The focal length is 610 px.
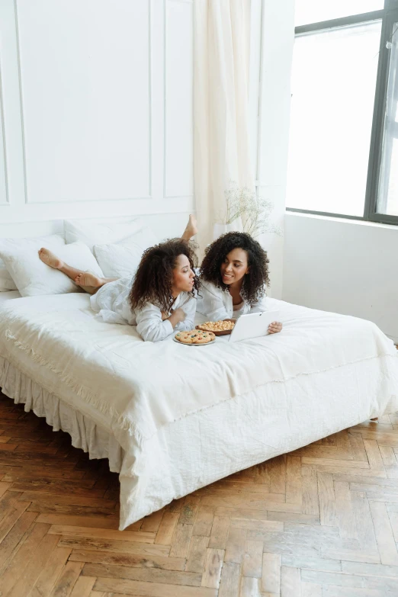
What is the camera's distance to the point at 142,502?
219 cm

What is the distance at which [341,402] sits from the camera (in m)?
2.85

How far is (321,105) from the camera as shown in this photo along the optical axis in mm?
4754

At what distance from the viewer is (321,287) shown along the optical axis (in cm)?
473

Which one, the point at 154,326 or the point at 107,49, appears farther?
the point at 107,49

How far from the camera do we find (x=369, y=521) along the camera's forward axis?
2.31 meters

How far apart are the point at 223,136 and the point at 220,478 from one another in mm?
2730

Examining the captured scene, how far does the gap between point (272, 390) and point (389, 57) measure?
278 centimetres

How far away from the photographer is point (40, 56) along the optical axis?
12.0 ft

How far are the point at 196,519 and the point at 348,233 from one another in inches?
107

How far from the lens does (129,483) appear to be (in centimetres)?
215

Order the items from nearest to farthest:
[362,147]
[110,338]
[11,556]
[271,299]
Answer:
[11,556] → [110,338] → [271,299] → [362,147]

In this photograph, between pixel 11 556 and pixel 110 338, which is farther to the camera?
pixel 110 338

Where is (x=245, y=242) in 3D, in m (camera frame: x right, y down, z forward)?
(0.24, -0.28, 3.11)

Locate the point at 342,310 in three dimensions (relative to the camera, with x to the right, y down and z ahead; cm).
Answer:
(108, 9, 459)

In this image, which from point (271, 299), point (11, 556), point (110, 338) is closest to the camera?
point (11, 556)

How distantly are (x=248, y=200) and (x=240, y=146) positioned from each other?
0.41 m

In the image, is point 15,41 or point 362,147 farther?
point 362,147

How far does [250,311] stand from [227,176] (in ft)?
5.31

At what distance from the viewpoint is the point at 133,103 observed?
13.5 feet

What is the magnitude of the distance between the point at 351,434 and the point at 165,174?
2.28 metres

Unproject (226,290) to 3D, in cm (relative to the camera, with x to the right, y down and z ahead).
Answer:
(14, -4, 313)

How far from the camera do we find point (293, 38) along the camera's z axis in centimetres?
478
